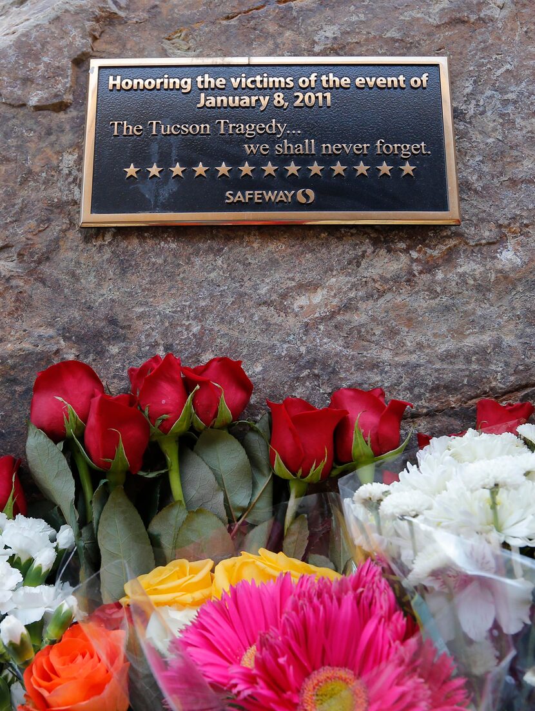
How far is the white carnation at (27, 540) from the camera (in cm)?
46.9
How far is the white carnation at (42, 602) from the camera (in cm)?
42.8
